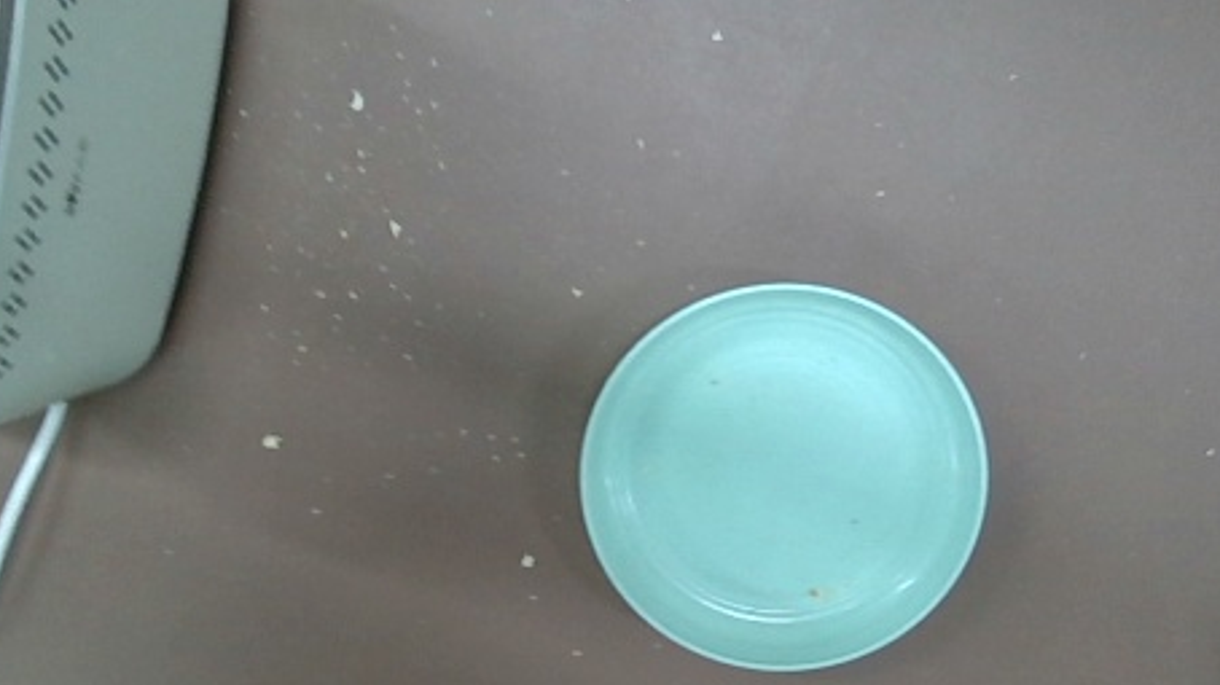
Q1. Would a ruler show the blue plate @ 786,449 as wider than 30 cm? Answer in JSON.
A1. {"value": false}

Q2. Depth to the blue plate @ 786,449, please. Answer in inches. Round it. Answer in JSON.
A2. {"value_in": 21}

